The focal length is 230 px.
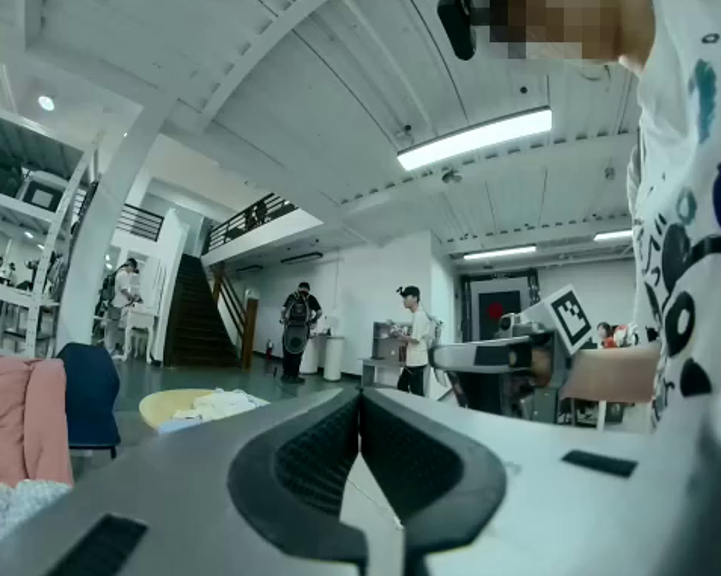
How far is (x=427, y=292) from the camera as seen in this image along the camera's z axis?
3.482 m

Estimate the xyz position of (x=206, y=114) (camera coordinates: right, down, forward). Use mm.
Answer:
(-1316, -1471, 1402)

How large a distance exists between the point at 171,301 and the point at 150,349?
84.2 centimetres

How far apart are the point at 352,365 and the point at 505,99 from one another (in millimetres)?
4071

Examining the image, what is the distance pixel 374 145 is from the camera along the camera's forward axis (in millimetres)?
2031

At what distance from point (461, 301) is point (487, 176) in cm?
365.5

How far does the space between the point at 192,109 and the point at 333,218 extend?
212.7cm

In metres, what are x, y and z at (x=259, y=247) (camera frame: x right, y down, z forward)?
(-2.013, -0.801, 4.249)

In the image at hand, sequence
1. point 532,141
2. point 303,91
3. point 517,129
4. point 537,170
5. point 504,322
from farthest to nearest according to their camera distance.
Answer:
1. point 537,170
2. point 532,141
3. point 303,91
4. point 517,129
5. point 504,322

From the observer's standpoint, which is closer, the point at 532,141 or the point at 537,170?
the point at 532,141

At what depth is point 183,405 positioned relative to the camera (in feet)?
2.548

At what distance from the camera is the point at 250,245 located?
4.393m

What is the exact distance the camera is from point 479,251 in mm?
3537

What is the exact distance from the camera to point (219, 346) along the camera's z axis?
12.888 ft

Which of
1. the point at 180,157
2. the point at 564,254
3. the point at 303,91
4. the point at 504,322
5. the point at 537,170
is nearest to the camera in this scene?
the point at 504,322

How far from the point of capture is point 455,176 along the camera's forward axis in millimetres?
1857

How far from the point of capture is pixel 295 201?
2.627 m

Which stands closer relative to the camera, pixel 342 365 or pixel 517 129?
pixel 517 129

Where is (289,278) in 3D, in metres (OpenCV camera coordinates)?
(-1.698, -0.209, 5.296)

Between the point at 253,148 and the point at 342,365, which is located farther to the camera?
the point at 342,365

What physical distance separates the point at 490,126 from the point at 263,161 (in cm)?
218.0

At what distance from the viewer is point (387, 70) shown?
124.0cm

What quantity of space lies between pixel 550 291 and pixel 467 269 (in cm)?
198.2
